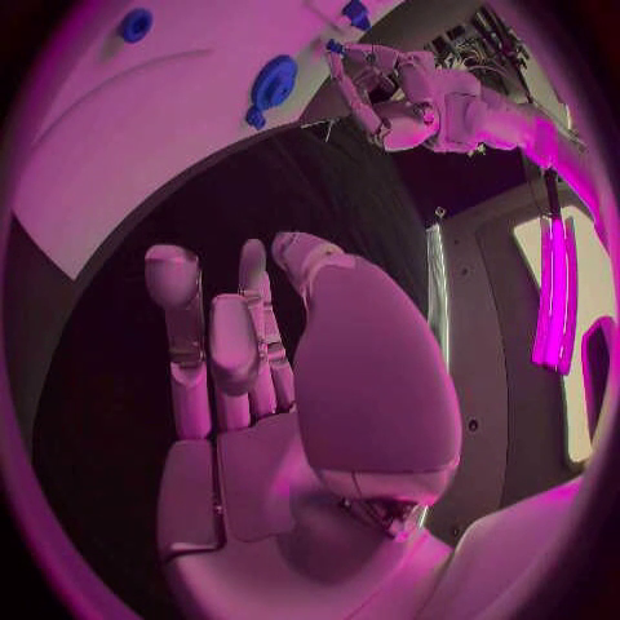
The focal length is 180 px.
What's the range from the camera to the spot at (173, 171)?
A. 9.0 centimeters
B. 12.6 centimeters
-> B. 12.6 centimeters
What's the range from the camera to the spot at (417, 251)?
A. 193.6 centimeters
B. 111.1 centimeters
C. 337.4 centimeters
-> A. 193.6 centimeters
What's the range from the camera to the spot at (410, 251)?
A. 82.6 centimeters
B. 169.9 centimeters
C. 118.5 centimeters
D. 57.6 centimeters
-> B. 169.9 centimeters
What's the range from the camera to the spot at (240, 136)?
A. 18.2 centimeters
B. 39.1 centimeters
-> A. 18.2 centimeters
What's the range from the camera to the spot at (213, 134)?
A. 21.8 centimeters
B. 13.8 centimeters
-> B. 13.8 centimeters
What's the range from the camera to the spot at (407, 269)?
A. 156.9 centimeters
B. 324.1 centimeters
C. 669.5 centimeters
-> A. 156.9 centimeters
